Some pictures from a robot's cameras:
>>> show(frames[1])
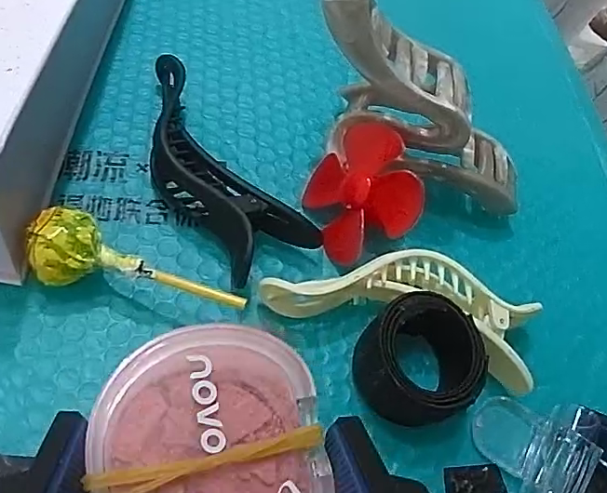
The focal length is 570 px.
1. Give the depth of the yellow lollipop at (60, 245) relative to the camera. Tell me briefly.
170 millimetres from the camera.
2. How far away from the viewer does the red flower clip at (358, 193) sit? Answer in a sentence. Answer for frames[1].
I'd estimate 211 millimetres.
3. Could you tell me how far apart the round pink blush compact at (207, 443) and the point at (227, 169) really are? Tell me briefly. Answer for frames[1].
Roughly 124 millimetres.
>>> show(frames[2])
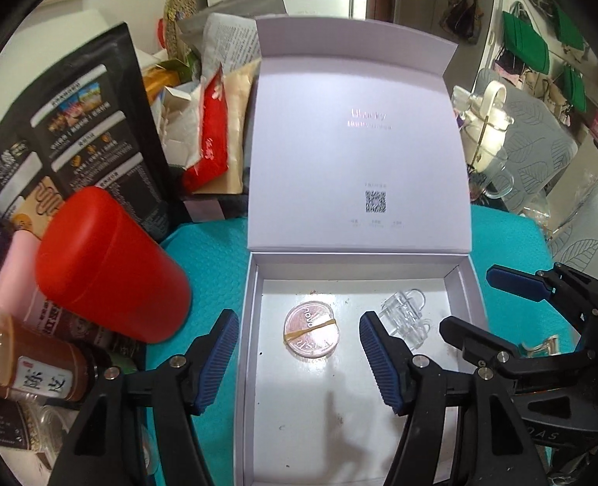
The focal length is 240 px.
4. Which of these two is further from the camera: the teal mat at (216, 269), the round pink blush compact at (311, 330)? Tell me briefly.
The teal mat.
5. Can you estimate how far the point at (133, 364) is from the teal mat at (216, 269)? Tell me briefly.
roughly 151 millimetres
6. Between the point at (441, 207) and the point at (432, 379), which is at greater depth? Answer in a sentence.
The point at (441, 207) is deeper.
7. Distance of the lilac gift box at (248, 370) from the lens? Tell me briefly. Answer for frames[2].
Roughly 173 millimetres.
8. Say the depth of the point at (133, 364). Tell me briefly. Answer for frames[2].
189 millimetres, roughly.
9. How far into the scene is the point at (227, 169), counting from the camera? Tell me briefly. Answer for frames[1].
Roughly 210 millimetres from the viewpoint.
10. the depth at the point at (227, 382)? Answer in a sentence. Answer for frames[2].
That's 193 millimetres.
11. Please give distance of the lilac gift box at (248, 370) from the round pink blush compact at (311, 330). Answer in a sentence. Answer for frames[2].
I get 69 millimetres.
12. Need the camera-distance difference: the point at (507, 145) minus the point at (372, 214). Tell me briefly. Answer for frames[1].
68 millimetres.
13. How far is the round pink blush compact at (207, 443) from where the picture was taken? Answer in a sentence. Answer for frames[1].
It's 106 millimetres away.
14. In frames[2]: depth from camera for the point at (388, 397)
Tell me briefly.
67 millimetres from the camera.
